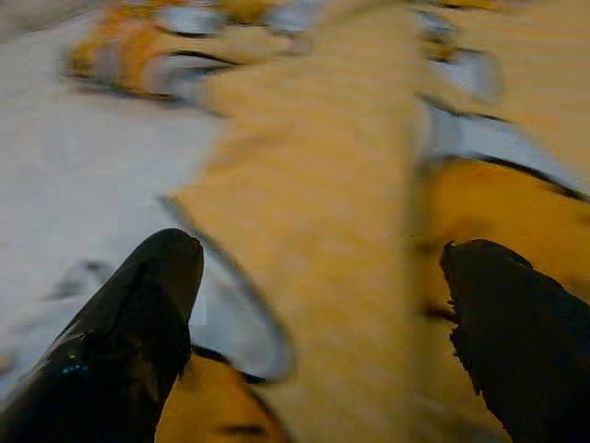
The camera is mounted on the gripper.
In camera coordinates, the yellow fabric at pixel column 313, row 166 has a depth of 24.3 cm.
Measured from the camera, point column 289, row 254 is 21.8 cm away.
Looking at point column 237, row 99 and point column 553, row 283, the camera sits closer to point column 553, row 283.
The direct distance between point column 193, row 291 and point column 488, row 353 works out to 7.1 cm.
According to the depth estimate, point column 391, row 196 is 22.4 cm from the camera.
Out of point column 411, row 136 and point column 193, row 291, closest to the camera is point column 193, row 291.
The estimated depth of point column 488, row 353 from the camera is 8.3 cm.
